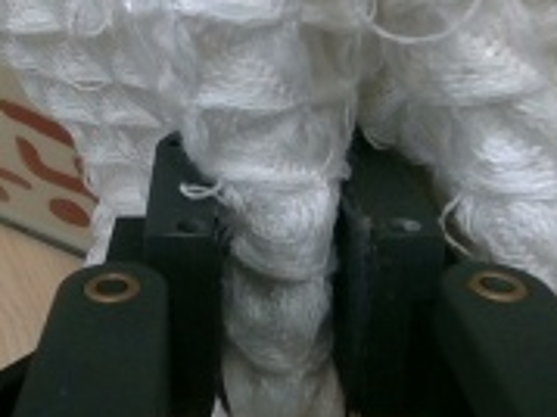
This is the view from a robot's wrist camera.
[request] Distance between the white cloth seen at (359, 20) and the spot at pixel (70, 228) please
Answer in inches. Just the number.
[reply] 5.2
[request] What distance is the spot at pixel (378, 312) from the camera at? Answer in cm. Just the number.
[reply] 8.0
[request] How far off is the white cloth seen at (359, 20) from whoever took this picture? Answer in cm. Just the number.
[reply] 7.7
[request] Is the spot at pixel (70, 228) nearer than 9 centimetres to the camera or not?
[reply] No
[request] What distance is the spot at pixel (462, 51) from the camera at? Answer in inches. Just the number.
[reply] 3.1
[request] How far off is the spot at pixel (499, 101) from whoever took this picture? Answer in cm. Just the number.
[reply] 8.0
